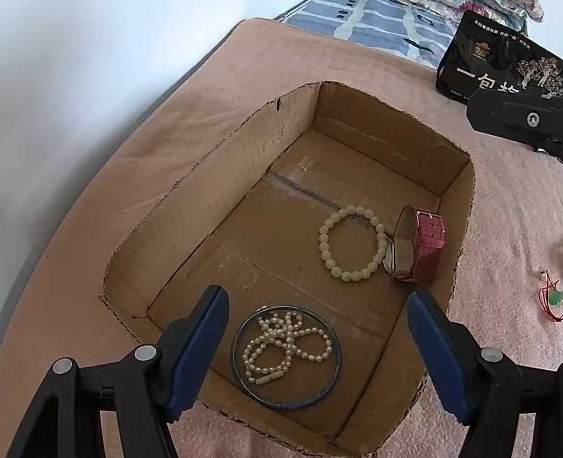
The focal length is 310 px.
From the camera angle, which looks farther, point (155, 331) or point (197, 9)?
point (197, 9)

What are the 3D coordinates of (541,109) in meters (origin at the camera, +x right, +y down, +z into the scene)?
(0.089, -0.040, 0.072)

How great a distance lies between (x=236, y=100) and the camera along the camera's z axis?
1.097 feet

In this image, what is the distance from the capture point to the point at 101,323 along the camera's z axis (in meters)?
0.19

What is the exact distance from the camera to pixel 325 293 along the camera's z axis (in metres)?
0.21

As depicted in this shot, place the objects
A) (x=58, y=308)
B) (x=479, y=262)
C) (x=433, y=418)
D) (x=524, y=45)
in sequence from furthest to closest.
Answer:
(x=524, y=45) → (x=479, y=262) → (x=58, y=308) → (x=433, y=418)

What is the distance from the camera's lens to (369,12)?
64.9 cm

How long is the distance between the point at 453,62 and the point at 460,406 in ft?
1.50

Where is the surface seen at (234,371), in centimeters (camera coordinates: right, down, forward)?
(-3.1, 8.9, 17.8)

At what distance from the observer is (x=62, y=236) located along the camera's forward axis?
22.0cm

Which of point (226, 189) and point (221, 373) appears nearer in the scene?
point (221, 373)

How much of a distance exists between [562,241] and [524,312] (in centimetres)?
14.0

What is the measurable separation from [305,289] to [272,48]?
0.38 metres

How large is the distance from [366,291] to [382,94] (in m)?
0.28

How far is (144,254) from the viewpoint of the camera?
0.17 m

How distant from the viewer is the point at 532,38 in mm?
890

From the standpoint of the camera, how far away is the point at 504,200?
0.28 meters

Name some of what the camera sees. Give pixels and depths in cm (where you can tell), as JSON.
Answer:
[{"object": "tray-like box", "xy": [225, 192], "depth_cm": 22.7}, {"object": "cream bead bracelet", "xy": [353, 243]}, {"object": "blue bangle", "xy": [287, 364]}, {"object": "pink blanket", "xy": [514, 217], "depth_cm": 27.0}, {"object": "red-strapped watch", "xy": [419, 244], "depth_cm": 18.1}]
